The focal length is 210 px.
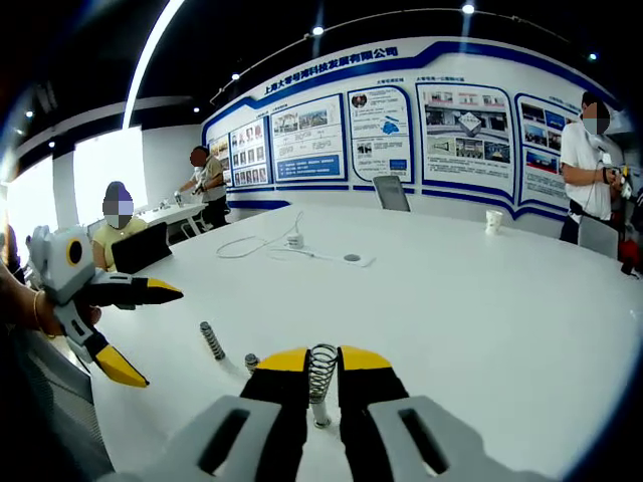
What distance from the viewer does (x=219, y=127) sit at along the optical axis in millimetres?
3305

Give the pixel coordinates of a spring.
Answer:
(322, 378)

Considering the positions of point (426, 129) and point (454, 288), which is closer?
point (454, 288)

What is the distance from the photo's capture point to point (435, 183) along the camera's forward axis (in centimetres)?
178.2

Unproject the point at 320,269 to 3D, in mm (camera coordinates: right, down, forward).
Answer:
(-9, 47, 456)

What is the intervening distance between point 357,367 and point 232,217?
4.457m

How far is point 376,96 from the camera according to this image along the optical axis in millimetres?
1739

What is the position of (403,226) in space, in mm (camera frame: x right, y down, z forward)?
(287, -79, 737)

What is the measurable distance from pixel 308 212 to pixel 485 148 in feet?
5.695

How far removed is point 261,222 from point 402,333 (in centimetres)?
79.6

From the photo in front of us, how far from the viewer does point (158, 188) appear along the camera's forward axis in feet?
10.961

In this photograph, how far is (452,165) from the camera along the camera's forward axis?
161.3 cm

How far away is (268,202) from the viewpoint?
3.224 meters

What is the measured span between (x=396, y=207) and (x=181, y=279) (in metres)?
1.277

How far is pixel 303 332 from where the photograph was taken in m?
0.277

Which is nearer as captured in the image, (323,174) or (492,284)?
(492,284)

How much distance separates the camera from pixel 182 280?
430mm

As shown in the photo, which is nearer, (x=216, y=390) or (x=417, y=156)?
(x=216, y=390)
